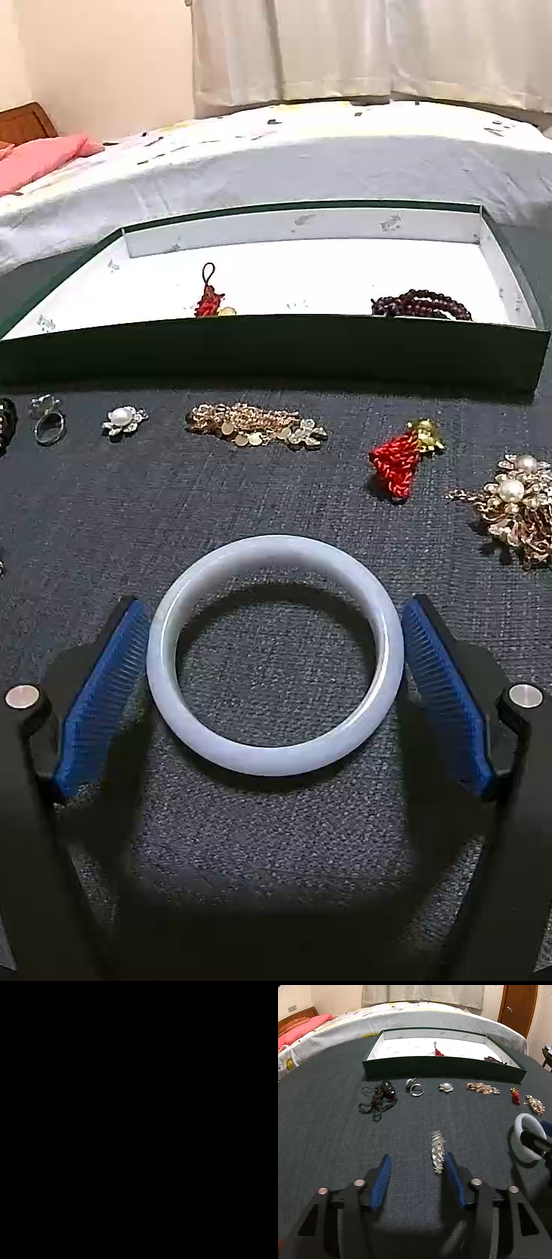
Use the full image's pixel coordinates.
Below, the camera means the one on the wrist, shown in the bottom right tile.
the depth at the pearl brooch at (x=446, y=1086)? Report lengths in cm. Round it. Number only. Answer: 18
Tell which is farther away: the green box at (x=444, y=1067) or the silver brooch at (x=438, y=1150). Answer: green box
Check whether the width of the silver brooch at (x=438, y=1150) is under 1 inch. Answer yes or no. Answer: Yes.
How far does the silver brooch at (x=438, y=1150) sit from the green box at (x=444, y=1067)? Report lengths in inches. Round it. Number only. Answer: 5
